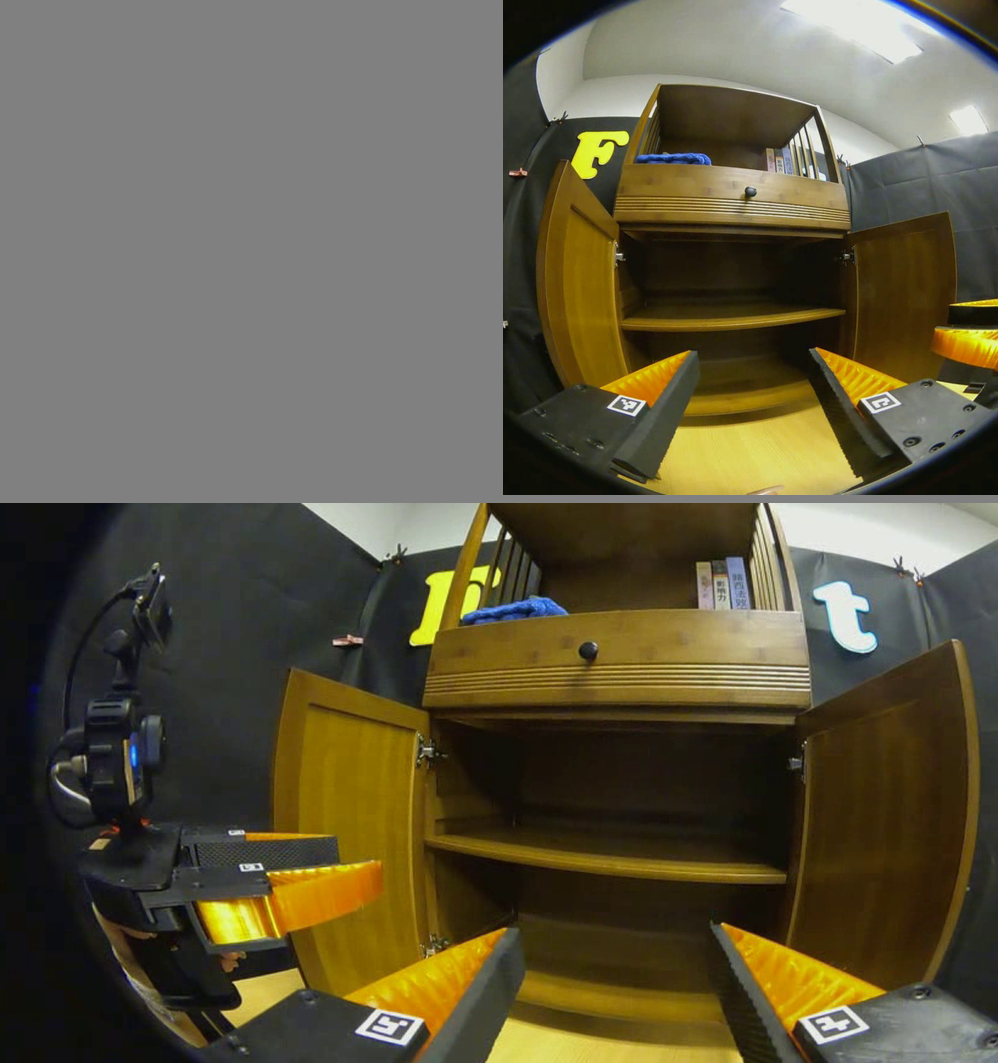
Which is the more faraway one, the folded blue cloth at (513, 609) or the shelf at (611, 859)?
The folded blue cloth
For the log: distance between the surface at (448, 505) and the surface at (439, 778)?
202.7 cm
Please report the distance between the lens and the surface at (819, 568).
69.4 cm
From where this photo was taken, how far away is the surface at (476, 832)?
76.8 cm
